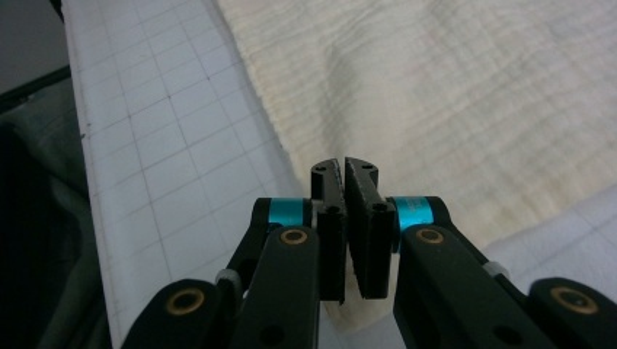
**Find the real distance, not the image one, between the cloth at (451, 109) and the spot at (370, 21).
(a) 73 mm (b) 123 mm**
(a) 73 mm

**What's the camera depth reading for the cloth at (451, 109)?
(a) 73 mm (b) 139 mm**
(b) 139 mm

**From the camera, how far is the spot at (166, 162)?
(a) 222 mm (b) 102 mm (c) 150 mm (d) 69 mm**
(c) 150 mm

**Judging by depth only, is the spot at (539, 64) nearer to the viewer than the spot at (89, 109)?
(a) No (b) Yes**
(b) Yes

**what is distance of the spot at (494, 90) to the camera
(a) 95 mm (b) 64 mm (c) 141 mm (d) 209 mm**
(c) 141 mm

